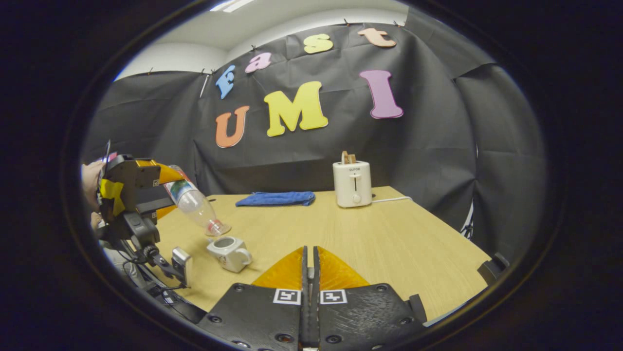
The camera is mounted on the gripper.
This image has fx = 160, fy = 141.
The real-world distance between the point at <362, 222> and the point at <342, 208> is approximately 134 millimetres.
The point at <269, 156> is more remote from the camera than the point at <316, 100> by 114 millimetres.
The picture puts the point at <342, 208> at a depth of 526 millimetres.
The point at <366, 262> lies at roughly 222 millimetres from the camera.
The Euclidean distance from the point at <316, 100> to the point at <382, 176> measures 549 millimetres.
